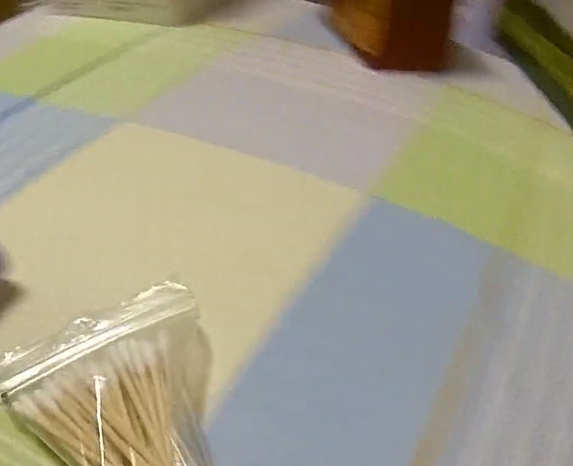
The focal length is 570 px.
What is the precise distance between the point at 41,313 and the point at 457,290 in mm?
163

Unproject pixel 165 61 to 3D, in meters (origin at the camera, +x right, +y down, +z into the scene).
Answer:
(-0.075, -0.118, 0.372)

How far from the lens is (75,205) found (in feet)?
0.80

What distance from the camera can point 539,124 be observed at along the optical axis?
1.208ft

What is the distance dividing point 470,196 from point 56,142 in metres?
0.21

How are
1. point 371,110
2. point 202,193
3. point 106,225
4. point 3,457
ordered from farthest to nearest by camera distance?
point 371,110
point 202,193
point 106,225
point 3,457

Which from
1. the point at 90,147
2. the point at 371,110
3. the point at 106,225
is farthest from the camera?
the point at 371,110

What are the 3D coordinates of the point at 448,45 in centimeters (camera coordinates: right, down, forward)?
(11.9, -13.6, 38.7)

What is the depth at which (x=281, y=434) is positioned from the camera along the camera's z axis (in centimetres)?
16.8

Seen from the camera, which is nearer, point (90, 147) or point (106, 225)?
point (106, 225)

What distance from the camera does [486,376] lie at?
0.644 feet

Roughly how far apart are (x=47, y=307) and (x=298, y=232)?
10.7 cm

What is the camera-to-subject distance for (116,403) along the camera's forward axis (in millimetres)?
129

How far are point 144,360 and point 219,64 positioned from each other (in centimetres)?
27.7

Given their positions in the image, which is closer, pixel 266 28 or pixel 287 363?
pixel 287 363

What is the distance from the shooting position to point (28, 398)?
5.12 inches

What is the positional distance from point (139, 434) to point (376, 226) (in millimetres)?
157

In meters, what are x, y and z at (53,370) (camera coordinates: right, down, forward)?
(-0.059, 0.034, 0.134)

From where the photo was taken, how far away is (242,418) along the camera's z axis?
0.17 metres

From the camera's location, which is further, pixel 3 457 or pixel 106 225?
pixel 106 225

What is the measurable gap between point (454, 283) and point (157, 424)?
0.480 feet

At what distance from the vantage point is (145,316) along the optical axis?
0.15 metres

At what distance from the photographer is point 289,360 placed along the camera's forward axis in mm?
191
